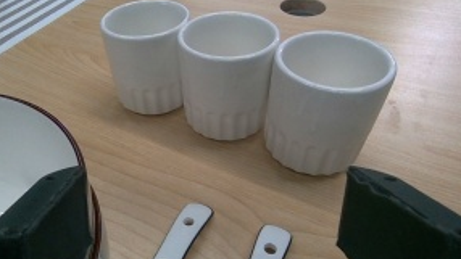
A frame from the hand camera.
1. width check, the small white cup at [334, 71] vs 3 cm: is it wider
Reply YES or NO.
YES
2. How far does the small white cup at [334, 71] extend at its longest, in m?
around 0.087 m
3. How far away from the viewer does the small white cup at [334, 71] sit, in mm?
around 221 mm
